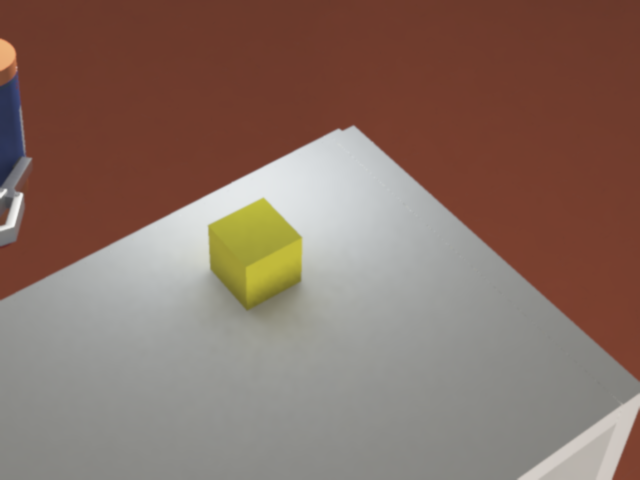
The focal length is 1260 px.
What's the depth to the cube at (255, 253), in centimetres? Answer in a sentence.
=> The camera sees the cube at (255, 253) at a depth of 66 centimetres.
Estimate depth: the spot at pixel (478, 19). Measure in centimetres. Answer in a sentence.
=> From where the picture was taken, the spot at pixel (478, 19) is about 294 centimetres away.
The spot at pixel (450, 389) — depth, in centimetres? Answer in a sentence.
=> Along the camera's viewing axis, the spot at pixel (450, 389) is 65 centimetres out.
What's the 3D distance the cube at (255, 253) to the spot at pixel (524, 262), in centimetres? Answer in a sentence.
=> The 3D distance between the cube at (255, 253) and the spot at pixel (524, 262) comes to 183 centimetres.
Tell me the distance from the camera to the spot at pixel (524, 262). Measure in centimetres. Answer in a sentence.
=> The spot at pixel (524, 262) appears at a camera distance of 244 centimetres.
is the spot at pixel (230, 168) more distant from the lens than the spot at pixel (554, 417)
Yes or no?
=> Yes
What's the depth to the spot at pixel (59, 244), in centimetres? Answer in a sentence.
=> The distance between the lens and the spot at pixel (59, 244) is 244 centimetres.
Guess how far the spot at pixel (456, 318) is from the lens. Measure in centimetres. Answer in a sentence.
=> The spot at pixel (456, 318) lies at roughly 68 centimetres from the camera.
